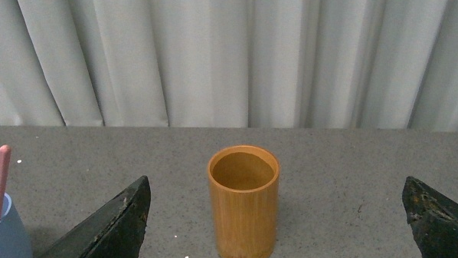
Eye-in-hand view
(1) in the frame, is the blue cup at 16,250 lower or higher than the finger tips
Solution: lower
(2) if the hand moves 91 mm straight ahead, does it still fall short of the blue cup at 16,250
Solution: yes
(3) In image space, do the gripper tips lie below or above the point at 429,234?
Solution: above
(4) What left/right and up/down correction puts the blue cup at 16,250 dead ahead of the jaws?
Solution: 265 mm to the left, 230 mm down
